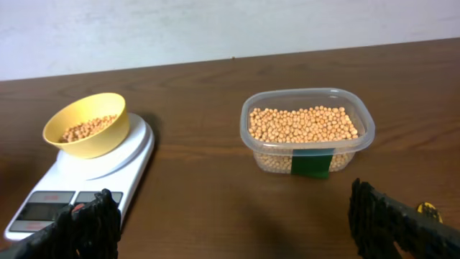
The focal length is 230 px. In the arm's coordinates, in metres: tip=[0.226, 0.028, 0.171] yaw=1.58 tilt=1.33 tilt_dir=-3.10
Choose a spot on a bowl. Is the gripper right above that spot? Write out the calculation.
Bowl: pixel (90, 144)
Going straight down, the gripper lands: below the image
Offset right in the image ≈ -0.199 m
Offset up in the image ≈ 0.176 m
Image right, in the arm's axes = (cos(yaw), sin(yaw)) = (cos(1.58), sin(1.58)) = (-0.009, 1.000)
Image up, in the arm's axes = (-sin(yaw), cos(yaw)) = (-1.000, -0.009)
Move = offset right × image right + offset up × image up = -0.199 × (-0.009, 1.000) + 0.176 × (-1.000, -0.009) = (-0.174, -0.201) m
Goal = tip + move = (0.226, 0.028) + (-0.174, -0.201) = (0.052, -0.173) m
Distance to move = √((-0.174)² + (-0.201)²) = 0.266 m
Lined up (within 0.02 m)? 0.266 ≥ 0.02, so no
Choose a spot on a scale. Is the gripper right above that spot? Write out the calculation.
Scale: pixel (108, 173)
Going straight down, the gripper lands: below the image
Offset right in the image ≈ -0.191 m
Offset up in the image ≈ 0.165 m
Image right, in the arm's axes = (cos(yaw), sin(yaw)) = (cos(1.58), sin(1.58)) = (-0.009, 1.000)
Image up, in the arm's axes = (-sin(yaw), cos(yaw)) = (-1.000, -0.009)
Move = offset right × image right + offset up × image up = -0.191 × (-0.009, 1.000) + 0.165 × (-1.000, -0.009) = (-0.163, -0.192) m
Goal = tip + move = (0.226, 0.028) + (-0.163, -0.192) = (0.063, -0.164) m
Distance to move = √((-0.163)² + (-0.192)²) = 0.252 m
Lined up (within 0.02 m)? 0.252 ≥ 0.02, so no
